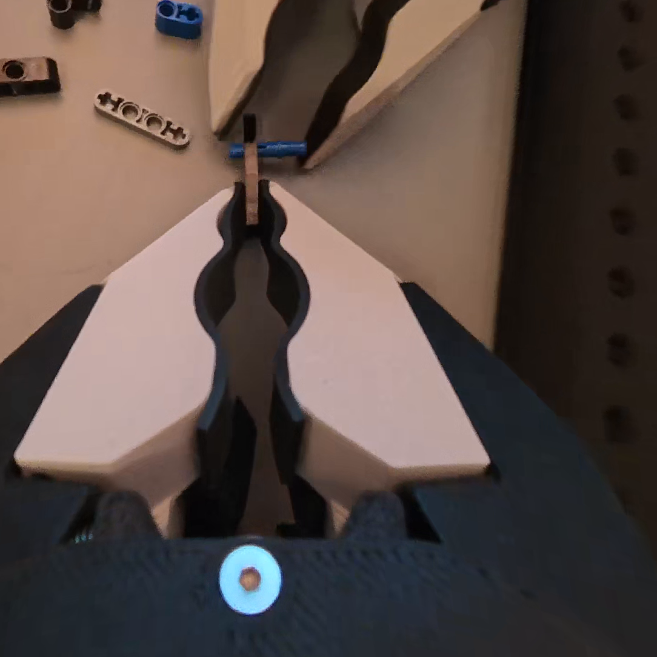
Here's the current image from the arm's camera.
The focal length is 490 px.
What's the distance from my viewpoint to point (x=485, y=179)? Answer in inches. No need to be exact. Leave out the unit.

7

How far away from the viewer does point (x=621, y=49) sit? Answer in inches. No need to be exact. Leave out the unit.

7

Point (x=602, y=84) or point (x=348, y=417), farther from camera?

point (x=602, y=84)

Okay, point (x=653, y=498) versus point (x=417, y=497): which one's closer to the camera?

point (x=417, y=497)

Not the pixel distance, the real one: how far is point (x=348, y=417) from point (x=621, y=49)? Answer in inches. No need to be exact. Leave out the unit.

8

